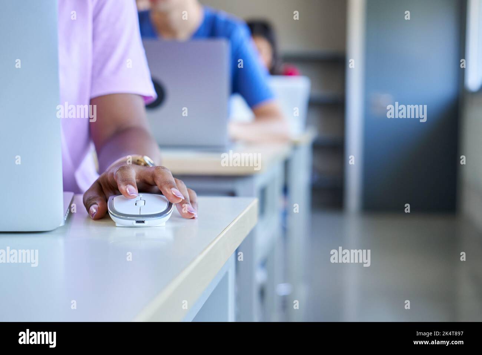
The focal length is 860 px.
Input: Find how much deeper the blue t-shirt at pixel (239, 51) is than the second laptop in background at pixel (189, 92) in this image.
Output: Around 0.45 m.
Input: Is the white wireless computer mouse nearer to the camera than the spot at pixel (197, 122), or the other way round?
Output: The white wireless computer mouse.
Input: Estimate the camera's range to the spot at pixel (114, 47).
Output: Around 1.18 m.
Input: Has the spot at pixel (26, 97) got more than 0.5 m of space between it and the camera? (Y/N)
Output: Y.
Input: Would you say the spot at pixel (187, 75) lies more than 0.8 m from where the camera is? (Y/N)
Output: Y.
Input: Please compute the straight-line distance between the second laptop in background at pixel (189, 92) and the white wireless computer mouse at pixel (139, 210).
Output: Around 0.67 m.
